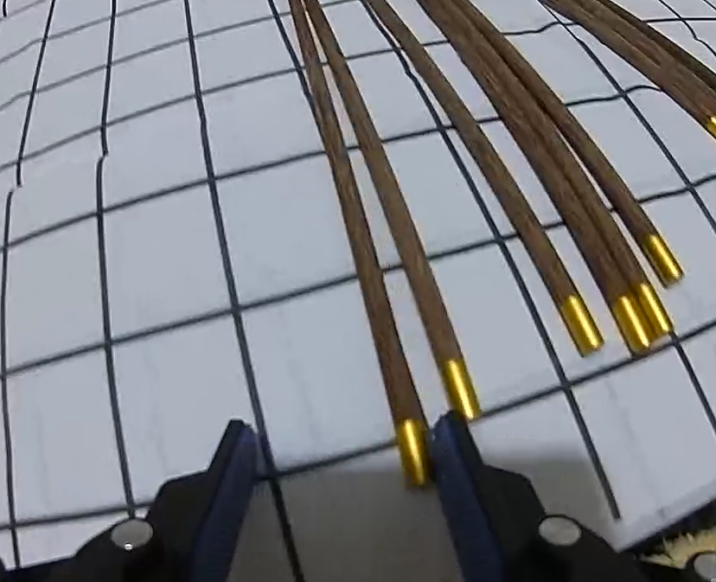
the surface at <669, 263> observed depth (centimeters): 14.3
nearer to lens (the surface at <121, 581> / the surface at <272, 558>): surface at <121, 581>
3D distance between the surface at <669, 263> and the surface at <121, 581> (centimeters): 16.0
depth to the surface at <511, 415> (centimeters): 13.0
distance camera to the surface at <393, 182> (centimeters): 16.4
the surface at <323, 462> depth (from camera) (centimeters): 12.7
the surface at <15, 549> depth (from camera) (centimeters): 11.4
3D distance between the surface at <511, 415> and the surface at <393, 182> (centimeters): 7.9
